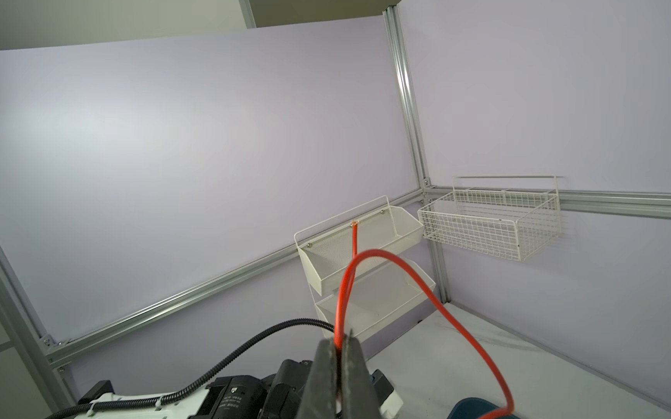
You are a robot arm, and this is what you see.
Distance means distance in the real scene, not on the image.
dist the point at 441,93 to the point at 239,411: 31.3 in.
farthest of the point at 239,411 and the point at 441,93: The point at 441,93.
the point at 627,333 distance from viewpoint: 21.2 in.
